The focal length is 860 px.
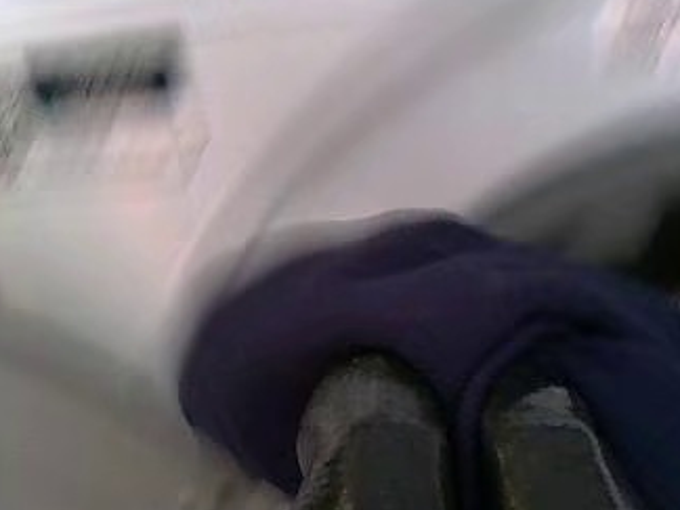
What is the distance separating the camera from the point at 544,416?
0.237 feet

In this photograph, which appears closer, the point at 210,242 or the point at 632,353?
the point at 632,353

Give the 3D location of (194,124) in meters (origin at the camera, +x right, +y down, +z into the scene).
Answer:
(-0.048, -0.043, 0.293)

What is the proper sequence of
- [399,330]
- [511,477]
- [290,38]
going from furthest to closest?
1. [290,38]
2. [399,330]
3. [511,477]

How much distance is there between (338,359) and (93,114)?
0.749 ft

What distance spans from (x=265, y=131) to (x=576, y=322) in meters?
0.214

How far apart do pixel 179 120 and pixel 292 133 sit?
38 millimetres

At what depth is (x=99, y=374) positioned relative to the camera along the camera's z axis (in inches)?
12.85

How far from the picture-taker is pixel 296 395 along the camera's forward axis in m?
0.096

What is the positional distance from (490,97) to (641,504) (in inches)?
9.40

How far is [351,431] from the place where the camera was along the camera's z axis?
0.072 meters

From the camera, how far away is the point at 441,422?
0.076 metres

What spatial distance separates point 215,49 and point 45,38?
5.7cm

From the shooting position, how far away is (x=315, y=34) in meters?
0.280

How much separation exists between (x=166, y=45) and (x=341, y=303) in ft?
0.698

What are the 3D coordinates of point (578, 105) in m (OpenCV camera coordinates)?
(0.082, -0.051, 0.293)

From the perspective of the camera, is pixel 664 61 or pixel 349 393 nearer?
pixel 349 393

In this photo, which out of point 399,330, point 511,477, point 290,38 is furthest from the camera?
point 290,38

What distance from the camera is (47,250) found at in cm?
31.4

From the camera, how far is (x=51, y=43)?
292mm

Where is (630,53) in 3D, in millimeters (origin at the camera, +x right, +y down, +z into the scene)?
(97, -67, 284)

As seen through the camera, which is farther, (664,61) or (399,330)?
(664,61)

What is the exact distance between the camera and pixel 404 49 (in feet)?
0.921
